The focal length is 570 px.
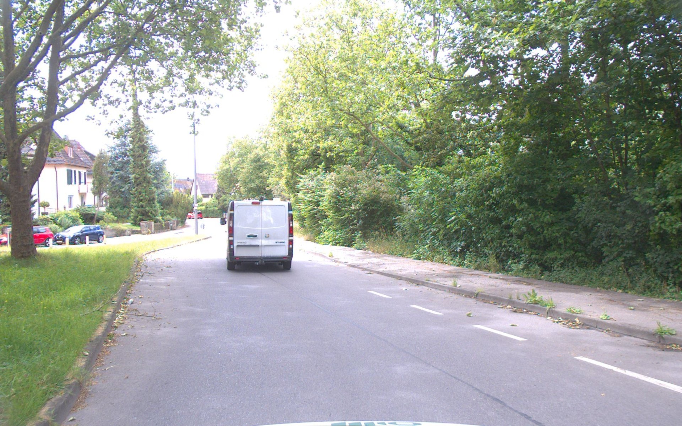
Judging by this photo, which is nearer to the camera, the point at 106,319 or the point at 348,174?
the point at 106,319

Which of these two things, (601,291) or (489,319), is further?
(601,291)

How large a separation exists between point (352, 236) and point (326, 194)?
273 cm

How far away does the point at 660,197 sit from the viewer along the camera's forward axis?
33.5ft

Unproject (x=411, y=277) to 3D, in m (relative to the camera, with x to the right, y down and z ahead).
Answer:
(1.55, 1.55, 13.72)

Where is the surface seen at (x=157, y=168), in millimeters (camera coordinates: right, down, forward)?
(-25740, -5401, 78038)

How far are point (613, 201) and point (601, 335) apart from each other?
5296mm

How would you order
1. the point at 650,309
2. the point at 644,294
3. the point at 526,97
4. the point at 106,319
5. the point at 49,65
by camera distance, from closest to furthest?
the point at 106,319
the point at 650,309
the point at 644,294
the point at 526,97
the point at 49,65

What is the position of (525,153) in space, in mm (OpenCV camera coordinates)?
(5123, -1544, 16459)

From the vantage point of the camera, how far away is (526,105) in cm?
1238

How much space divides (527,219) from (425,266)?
376cm

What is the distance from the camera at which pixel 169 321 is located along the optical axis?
8.41 metres

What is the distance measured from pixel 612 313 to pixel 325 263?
11769 millimetres

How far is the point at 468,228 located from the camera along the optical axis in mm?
16481

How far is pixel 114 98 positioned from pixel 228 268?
7.10 meters

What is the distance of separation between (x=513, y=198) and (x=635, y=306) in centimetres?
557

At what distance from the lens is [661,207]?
10.1m

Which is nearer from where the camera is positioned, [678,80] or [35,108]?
[678,80]

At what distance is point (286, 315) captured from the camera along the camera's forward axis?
351 inches

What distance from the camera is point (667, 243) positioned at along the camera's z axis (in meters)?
10.5

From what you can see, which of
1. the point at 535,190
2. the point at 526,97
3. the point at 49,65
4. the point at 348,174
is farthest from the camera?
the point at 348,174

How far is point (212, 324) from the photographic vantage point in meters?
8.06

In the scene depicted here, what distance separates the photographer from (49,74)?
1722 cm
